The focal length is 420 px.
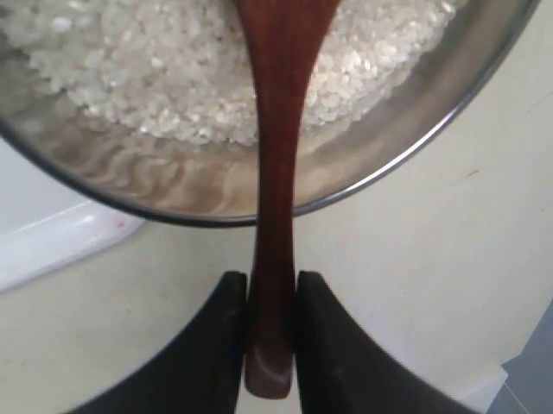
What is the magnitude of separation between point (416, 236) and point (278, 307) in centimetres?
21.2

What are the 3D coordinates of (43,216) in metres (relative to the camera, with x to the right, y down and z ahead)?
(-0.090, 0.011, 0.166)

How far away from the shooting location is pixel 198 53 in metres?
0.111

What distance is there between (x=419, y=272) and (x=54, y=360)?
25.0cm

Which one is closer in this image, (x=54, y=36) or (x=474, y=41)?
(x=54, y=36)

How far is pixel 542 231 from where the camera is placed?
1.211 feet

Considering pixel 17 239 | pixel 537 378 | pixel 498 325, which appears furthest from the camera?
pixel 537 378

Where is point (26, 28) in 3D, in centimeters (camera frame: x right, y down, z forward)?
(-5.1, -3.3, 8.8)

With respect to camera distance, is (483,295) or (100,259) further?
(483,295)

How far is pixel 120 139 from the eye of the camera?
120mm

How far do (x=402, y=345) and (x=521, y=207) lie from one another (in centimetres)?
17.1

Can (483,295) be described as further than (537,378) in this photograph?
No

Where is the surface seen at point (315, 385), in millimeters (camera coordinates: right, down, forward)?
(8, 37, 81)

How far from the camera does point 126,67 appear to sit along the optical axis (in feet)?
0.341

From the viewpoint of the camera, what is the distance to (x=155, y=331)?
24.4cm

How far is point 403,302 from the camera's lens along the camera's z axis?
0.351 meters

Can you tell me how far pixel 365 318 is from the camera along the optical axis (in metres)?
0.341

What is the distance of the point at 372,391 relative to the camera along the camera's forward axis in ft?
0.214

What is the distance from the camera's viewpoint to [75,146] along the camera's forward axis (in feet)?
0.335

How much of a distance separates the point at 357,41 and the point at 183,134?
59mm

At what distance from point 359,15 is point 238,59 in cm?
3.9

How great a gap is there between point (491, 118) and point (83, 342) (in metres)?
0.254

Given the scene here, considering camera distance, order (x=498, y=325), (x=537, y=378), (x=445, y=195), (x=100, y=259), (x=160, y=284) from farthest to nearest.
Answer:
(x=537, y=378)
(x=498, y=325)
(x=445, y=195)
(x=160, y=284)
(x=100, y=259)
